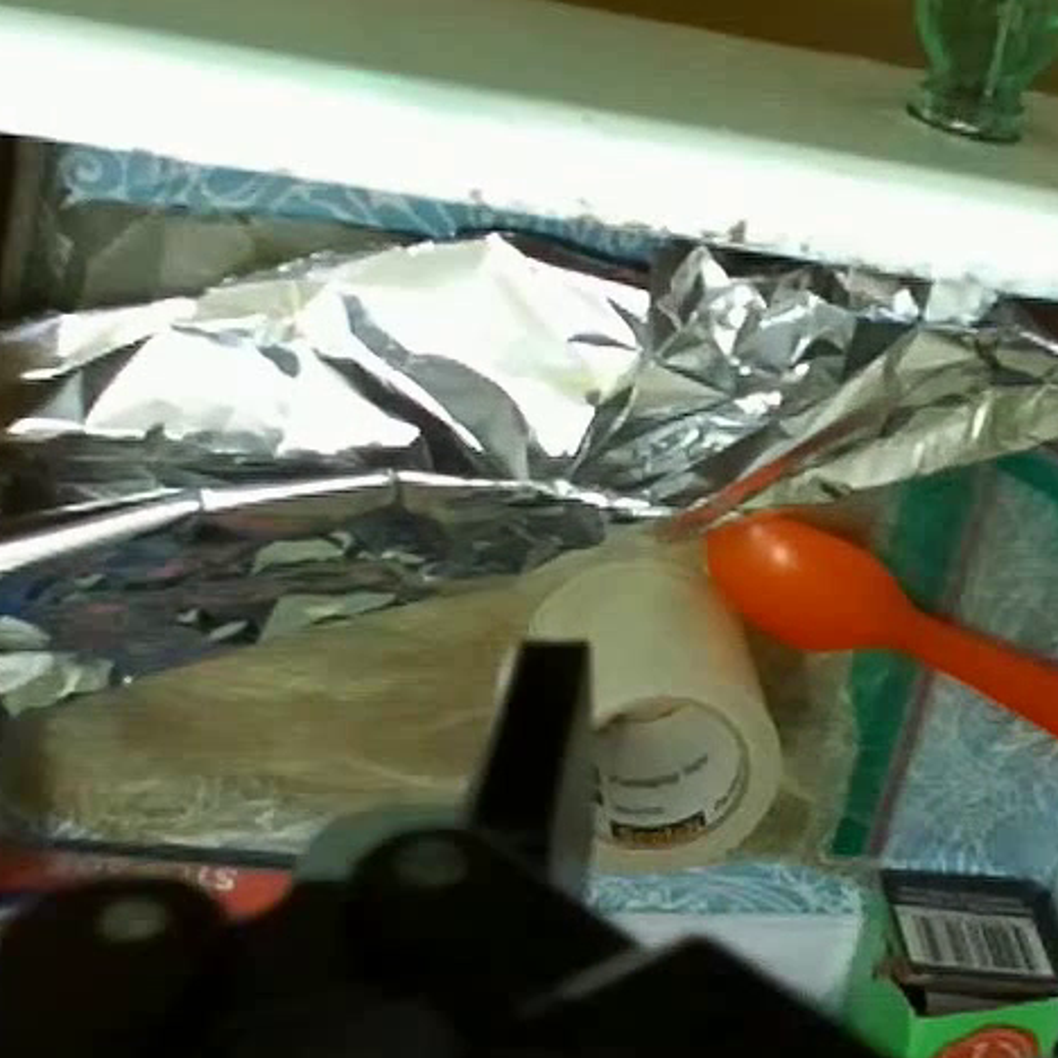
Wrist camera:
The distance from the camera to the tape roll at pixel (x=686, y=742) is 15.3in.
